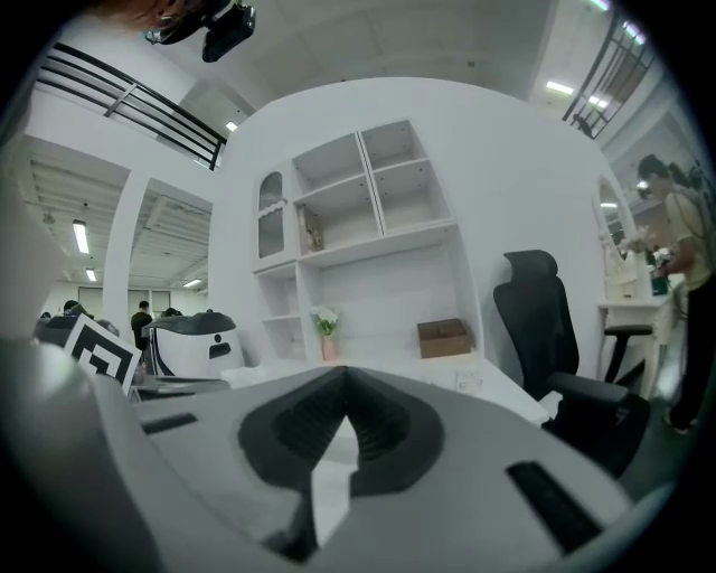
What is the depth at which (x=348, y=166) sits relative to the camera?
92.4 centimetres

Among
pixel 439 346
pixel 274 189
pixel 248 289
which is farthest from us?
pixel 248 289

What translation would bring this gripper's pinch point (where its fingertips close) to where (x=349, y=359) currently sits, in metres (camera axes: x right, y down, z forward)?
(-0.013, 0.299, 0.669)

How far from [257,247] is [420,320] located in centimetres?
90.4

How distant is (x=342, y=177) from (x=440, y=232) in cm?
70.0

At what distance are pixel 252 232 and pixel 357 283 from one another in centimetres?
64.6

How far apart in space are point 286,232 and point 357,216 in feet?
1.29

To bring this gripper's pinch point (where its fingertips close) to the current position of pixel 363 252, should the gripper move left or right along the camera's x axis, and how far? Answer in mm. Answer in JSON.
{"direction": "right", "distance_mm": 49}

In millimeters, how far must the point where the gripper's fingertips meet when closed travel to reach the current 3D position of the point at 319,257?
690

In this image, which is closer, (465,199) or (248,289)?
(465,199)

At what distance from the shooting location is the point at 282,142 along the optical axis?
1.09m

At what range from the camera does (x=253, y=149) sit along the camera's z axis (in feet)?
4.02

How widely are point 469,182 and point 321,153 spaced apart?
2.722 feet

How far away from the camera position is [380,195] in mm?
822

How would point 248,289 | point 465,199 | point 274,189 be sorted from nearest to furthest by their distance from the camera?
point 465,199
point 274,189
point 248,289

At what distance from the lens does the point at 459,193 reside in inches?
29.04

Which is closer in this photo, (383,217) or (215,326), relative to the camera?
(383,217)

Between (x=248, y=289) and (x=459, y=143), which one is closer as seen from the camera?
(x=459, y=143)

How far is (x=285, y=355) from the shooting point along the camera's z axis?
2.962ft

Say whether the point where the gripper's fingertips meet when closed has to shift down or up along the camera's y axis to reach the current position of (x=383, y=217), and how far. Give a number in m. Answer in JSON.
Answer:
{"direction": "up", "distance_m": 0.326}

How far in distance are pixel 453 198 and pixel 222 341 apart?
1.53 metres

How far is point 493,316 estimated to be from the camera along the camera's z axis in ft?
2.25

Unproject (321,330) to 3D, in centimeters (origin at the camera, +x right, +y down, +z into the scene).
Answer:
(-15.5, 21.2, 79.1)

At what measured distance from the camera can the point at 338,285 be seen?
0.92 meters

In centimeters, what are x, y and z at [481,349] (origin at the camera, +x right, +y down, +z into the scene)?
(45.5, 22.5, 49.7)

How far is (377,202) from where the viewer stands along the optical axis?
642 millimetres

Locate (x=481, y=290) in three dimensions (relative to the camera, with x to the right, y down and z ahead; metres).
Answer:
(0.620, 0.018, 0.706)
